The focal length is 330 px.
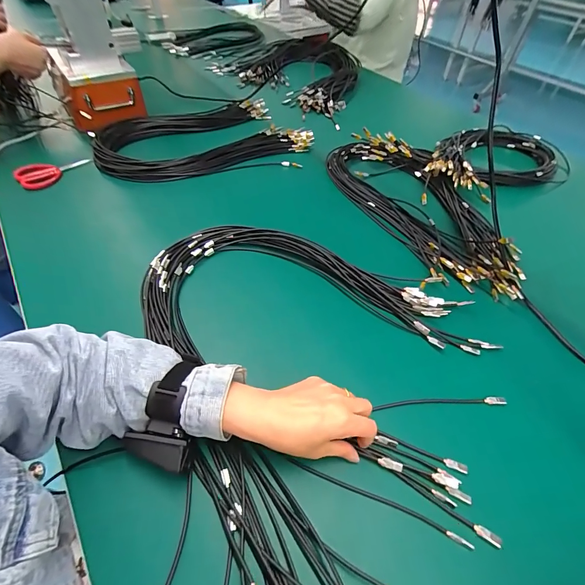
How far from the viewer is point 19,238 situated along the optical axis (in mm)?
712

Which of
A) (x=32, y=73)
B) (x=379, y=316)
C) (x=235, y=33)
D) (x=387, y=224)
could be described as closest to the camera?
(x=379, y=316)

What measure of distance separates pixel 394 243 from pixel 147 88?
0.92 metres

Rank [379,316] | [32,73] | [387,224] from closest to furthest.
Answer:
[379,316], [387,224], [32,73]

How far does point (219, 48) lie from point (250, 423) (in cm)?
159.9

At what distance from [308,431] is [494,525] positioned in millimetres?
214

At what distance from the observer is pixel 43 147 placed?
2.668 feet

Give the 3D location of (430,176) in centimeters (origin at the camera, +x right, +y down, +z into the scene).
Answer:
(30.1, -25.2, 72.2)

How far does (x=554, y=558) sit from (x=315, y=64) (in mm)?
1439

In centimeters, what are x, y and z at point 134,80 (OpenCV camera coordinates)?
(-39.5, -53.1, 82.8)

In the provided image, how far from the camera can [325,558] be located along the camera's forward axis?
0.30m

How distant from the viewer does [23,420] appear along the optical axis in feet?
0.92

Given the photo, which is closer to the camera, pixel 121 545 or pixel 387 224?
pixel 121 545

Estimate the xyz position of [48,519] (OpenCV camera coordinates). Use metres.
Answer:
(-0.191, 0.178, 0.260)

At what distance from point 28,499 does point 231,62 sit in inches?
56.44

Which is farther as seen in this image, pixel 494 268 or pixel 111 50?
pixel 111 50

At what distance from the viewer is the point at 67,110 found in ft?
2.76

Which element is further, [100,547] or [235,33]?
[235,33]

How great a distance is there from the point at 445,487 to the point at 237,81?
1.27m

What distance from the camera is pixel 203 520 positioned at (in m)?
0.35

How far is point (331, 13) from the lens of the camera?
1.23 m

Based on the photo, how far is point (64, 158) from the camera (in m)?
0.83

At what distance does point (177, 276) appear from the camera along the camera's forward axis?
0.51 m
